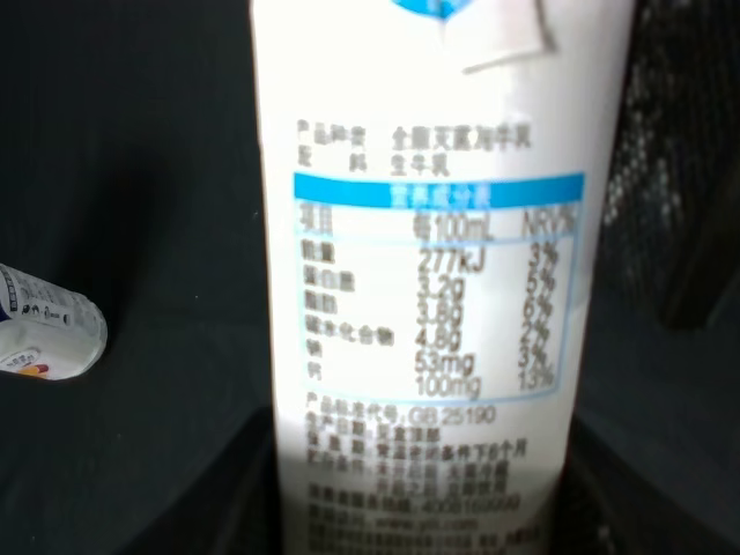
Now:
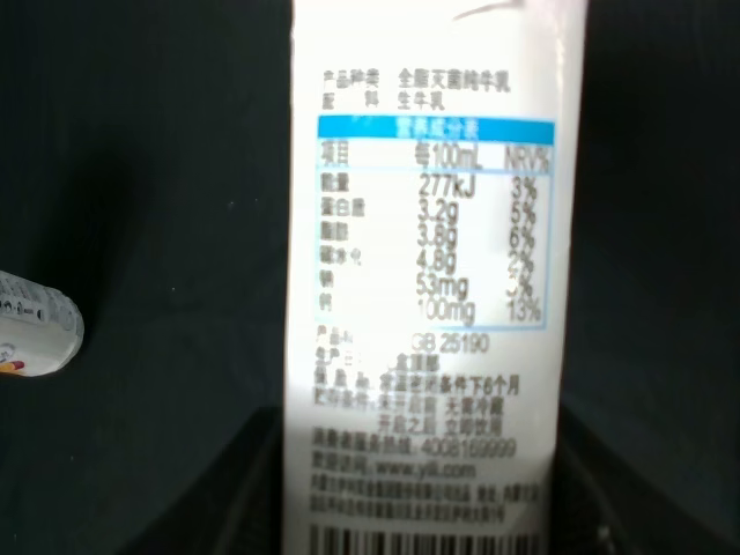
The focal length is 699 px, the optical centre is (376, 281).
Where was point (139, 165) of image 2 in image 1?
[166, 175]
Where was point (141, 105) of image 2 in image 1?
[170, 116]
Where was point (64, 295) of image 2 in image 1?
[89, 300]
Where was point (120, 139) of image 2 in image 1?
[149, 148]
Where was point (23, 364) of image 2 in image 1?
[47, 368]
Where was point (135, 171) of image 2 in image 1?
[163, 181]
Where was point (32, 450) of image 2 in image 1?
[52, 452]
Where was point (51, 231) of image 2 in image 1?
[78, 237]
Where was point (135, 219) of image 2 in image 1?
[161, 227]
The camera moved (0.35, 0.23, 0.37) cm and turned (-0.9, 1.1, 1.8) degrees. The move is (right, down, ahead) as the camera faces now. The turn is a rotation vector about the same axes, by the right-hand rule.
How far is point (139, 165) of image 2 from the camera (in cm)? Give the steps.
Same point in image 1: (166, 175)
Lens distortion: small
With the camera's turn undone = (166, 175) rotated by (0.9, -1.1, -1.8) degrees = (147, 170)
Disparity in x = 147 - 139 = 8 px, too small to triangulate
Depth ~ 40.7 cm
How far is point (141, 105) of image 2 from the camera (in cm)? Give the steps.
Same point in image 1: (170, 116)
Lens distortion: small
With the camera's turn undone = (170, 116) rotated by (0.9, -1.1, -1.8) degrees = (149, 110)
Disparity in x = 149 - 141 = 8 px, too small to triangulate
Depth ~ 41.5 cm
